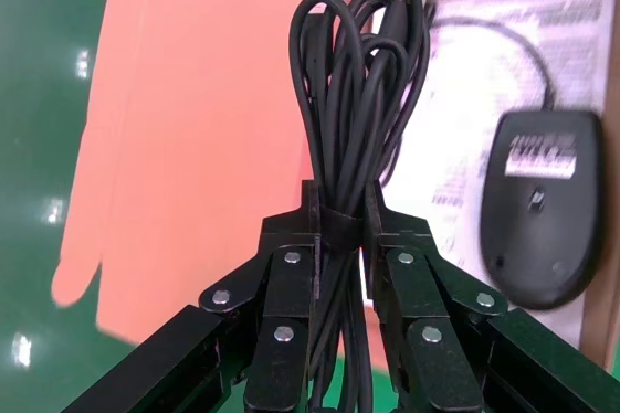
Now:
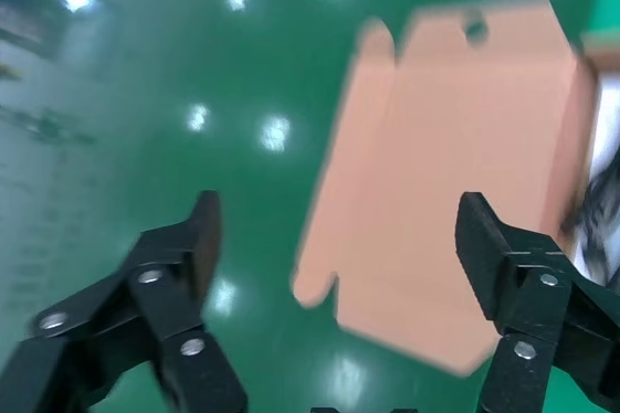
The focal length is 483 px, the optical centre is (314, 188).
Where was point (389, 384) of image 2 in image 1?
hidden
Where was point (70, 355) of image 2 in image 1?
on the gripper
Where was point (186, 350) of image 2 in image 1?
on the gripper
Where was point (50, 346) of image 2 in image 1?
on the gripper
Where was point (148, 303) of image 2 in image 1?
on the gripper
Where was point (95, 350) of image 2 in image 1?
on the gripper
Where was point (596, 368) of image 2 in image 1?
on the gripper
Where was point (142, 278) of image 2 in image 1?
on the gripper
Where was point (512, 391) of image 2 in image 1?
on the gripper
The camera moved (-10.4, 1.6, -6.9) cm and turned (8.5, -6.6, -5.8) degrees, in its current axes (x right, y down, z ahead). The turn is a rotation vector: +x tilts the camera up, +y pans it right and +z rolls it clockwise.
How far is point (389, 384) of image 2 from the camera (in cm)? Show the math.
Same point in image 1: hidden, so can't triangulate
Depth by eye ≈ 43.2 cm
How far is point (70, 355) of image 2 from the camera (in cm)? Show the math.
Same point in image 1: it moves with the camera, so can't triangulate
Depth by eye ≈ 9.4 cm
